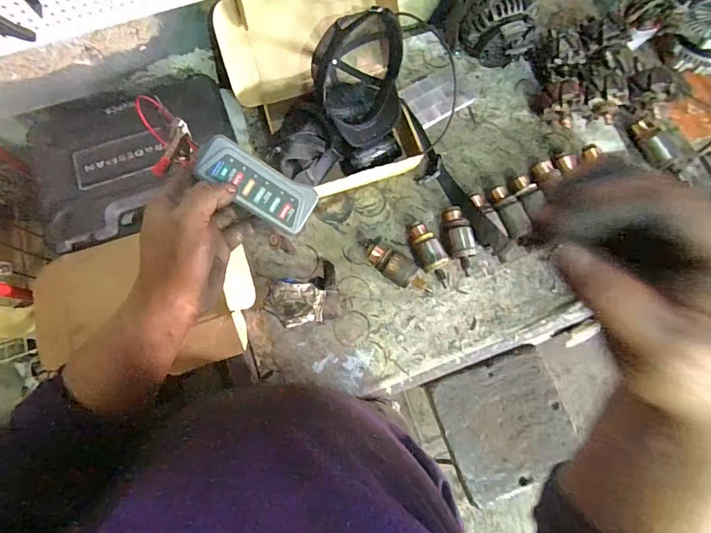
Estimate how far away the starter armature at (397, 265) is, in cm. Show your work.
Endpoints: (362, 244), (432, 292)
Physical size ≈ 16.0 cm
Size in the image = √((432 - 362)² + (292 - 244)²) = 85 px
Focal length ≈ 430 px
Distance = focal length · physical size / size in the image = 430 · 16.0 / 85 = 80.9 cm
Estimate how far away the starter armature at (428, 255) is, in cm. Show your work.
Endpoints: (412, 223), (447, 287)
Physical size ≈ 14.5 cm
Size in the image = √((447 - 412)² + (287 - 223)²) = 73 px
Distance = focal length · physical size / size in the image = 430 · 14.5 / 73 = 85.4 cm
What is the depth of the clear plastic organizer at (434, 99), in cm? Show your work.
Endpoints: (413, 113), (470, 80)
Physical size ≈ 14.3 cm
Size in the image = √((470 - 413)² + (113 - 80)²) = 66 px
Distance = focal length · physical size / size in the image = 430 · 14.3 / 66 = 93.2 cm
